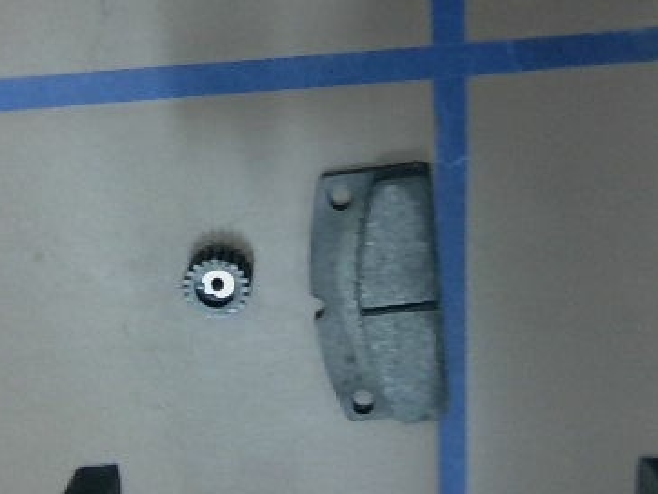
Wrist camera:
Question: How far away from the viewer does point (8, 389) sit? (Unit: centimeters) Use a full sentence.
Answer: From the lens, point (8, 389) is about 29.0 cm away.

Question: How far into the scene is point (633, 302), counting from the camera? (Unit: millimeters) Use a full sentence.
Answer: From the lens, point (633, 302) is about 280 mm away.

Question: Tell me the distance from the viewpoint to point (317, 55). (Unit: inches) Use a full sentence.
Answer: Looking through the camera, point (317, 55) is about 9.7 in away.

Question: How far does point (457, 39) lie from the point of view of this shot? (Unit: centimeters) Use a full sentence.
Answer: The distance from the camera to point (457, 39) is 24.5 cm.

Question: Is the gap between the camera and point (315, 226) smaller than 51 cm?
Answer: yes

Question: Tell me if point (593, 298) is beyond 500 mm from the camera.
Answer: no

